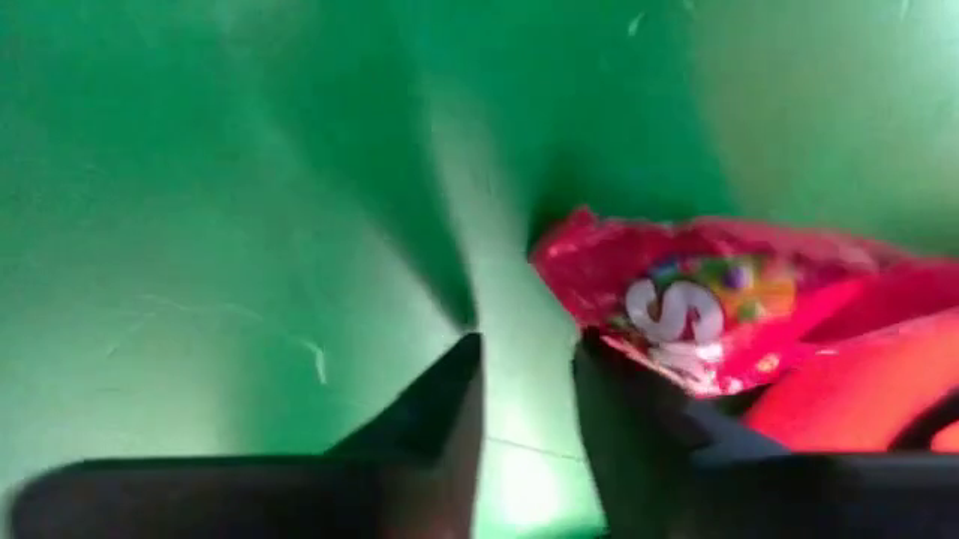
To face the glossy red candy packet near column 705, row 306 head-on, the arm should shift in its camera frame up.
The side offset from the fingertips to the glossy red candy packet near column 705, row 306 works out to 2.6 centimeters to the right.
